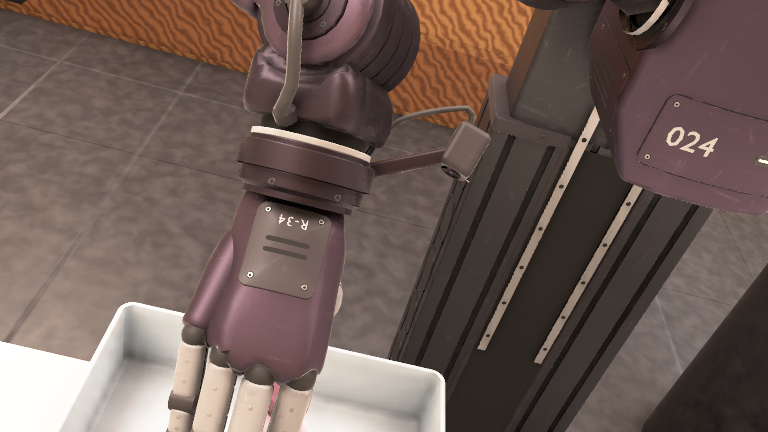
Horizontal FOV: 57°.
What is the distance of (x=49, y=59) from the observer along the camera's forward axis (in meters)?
2.329

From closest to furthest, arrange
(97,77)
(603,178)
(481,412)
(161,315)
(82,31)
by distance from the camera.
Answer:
(161,315), (603,178), (481,412), (97,77), (82,31)

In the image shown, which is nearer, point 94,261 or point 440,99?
point 94,261

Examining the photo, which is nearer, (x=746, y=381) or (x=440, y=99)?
(x=746, y=381)

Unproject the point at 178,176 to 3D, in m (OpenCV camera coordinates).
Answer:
(-0.588, -0.113, 2.017)

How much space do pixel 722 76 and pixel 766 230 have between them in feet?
8.072

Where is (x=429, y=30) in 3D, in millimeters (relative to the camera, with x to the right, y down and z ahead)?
(156, -638, 2426)

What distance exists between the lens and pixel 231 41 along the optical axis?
251.0 centimetres

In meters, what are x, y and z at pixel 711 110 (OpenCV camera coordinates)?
(0.233, -0.075, 0.502)

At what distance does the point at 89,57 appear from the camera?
2401 mm

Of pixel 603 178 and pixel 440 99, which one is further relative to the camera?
pixel 440 99

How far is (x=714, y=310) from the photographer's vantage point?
215.5 centimetres

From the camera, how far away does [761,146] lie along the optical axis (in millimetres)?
515

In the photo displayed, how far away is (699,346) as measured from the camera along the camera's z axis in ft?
6.567

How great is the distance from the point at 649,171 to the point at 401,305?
132.7cm

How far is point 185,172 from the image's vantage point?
204.0 centimetres

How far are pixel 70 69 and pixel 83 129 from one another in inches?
14.00

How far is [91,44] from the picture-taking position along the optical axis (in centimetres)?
247.2

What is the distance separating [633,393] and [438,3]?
54.13 inches

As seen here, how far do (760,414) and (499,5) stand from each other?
151.5cm

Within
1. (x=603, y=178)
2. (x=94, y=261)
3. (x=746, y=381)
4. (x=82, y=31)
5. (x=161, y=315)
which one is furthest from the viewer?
(x=82, y=31)

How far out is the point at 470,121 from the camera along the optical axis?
14.40 inches

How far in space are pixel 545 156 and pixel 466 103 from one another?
73.40 inches
